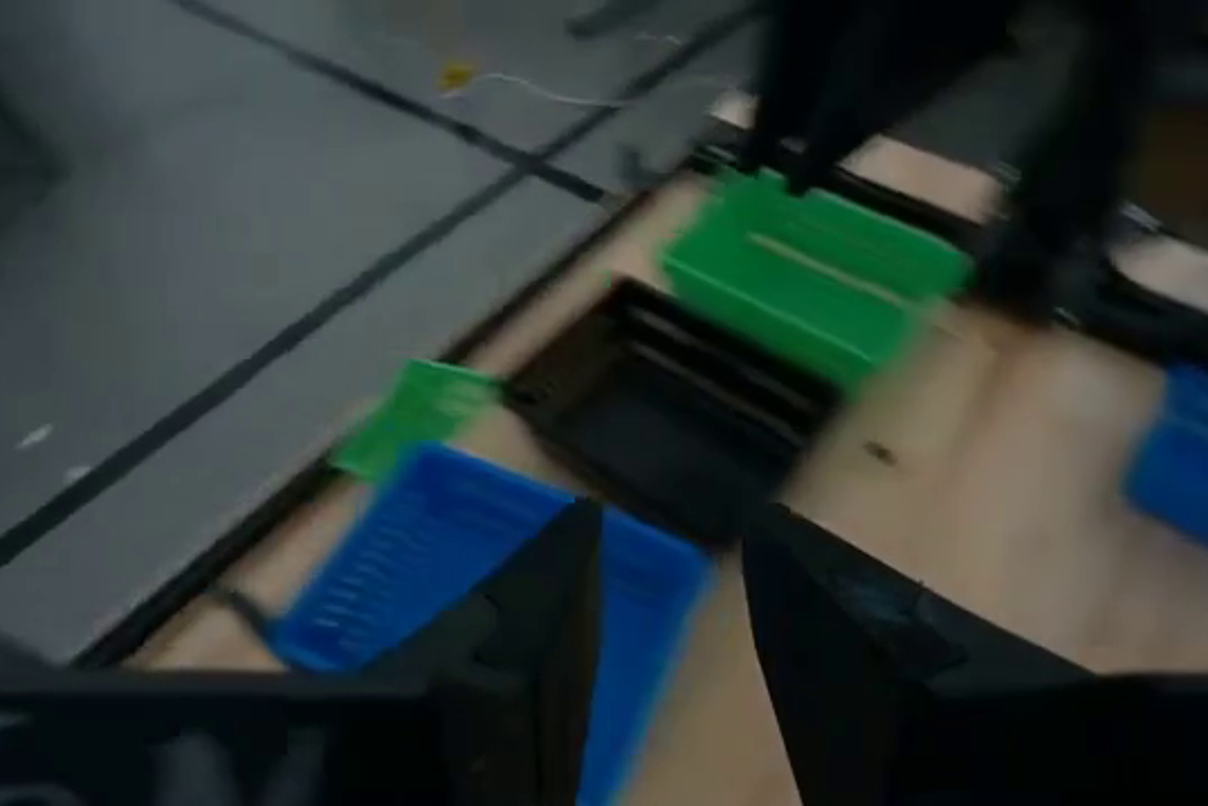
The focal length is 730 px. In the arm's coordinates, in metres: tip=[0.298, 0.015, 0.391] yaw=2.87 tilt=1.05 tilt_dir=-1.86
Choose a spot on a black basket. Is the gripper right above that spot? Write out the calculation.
Black basket: at (679, 414)
Where the gripper would land: below the picture
Offset right in the picture ≈ 0.034 m
Offset up in the picture ≈ 0.232 m
Picture right, in the arm's axes = (cos(yaw), sin(yaw)) = (cos(2.87), sin(2.87)) = (-0.963, 0.268)
Picture up, in the arm's axes = (-sin(yaw), cos(yaw)) = (-0.268, -0.963)
Move = offset right * picture right + offset up * picture up = 0.034 * (-0.963, 0.268) + 0.232 * (-0.268, -0.963) = (-0.095, -0.214) m
Goal = tip + move = (0.298, 0.015) + (-0.095, -0.214) = (0.203, -0.199) m
Distance to move = sqrt((-0.095)^2 + (-0.214)^2) = 0.234 m
Lined up (within 0.02 m)? 0.234 >= 0.02, so no
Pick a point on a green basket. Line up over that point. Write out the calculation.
Green basket: at (807, 270)
Where the gripper would land: below the picture
Offset right in the picture ≈ 0.125 m
Offset up in the picture ≈ 0.338 m
Picture right, in the arm's axes = (cos(yaw), sin(yaw)) = (cos(2.87), sin(2.87)) = (-0.963, 0.268)
Picture up, in the arm's axes = (-sin(yaw), cos(yaw)) = (-0.268, -0.963)
Move = offset right * picture right + offset up * picture up = 0.125 * (-0.963, 0.268) + 0.338 * (-0.268, -0.963) = (-0.211, -0.292) m
Goal = tip + move = (0.298, 0.015) + (-0.211, -0.292) = (0.087, -0.277) m
Distance to move = sqrt((-0.211)^2 + (-0.292)^2) = 0.360 m
Already lined up (within 0.02 m)? 0.360 >= 0.02, so no
